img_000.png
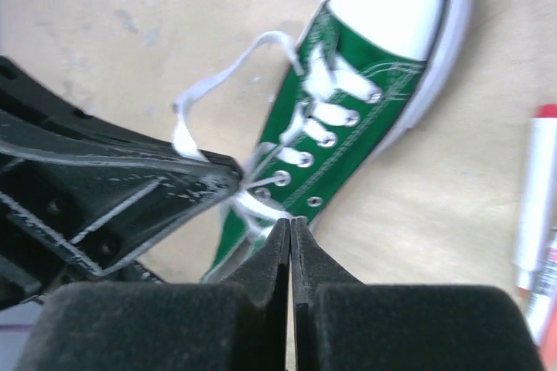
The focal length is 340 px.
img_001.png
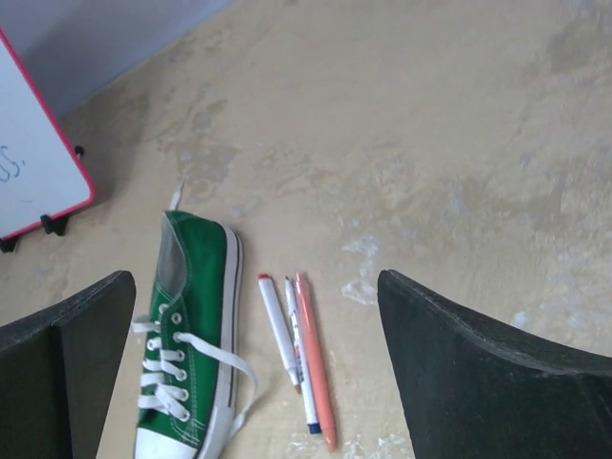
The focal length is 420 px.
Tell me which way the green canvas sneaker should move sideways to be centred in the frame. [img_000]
left
